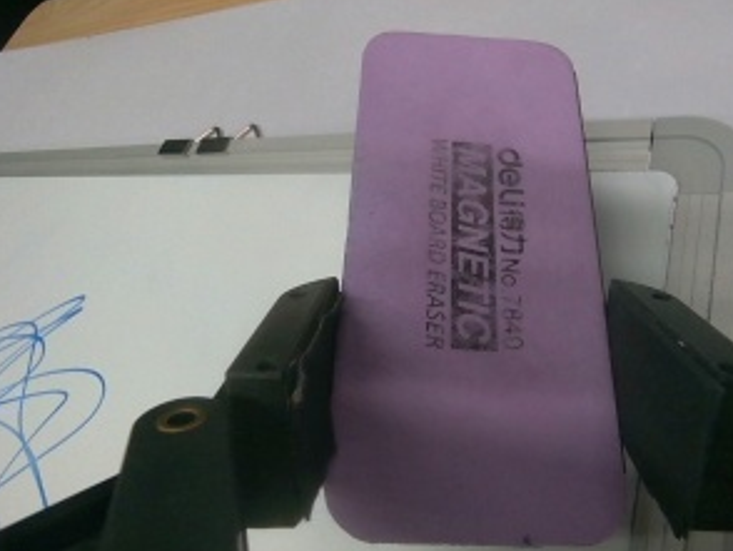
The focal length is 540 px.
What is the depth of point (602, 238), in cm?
14.7
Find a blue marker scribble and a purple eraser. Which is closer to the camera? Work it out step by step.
Blue marker scribble: pixel (38, 400), depth ≈ 21.2 cm
Purple eraser: pixel (479, 462), depth ≈ 8.5 cm
Depths: 8.5 < 21.2
Answer: purple eraser
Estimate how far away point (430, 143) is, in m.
0.108
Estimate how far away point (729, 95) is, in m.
0.162
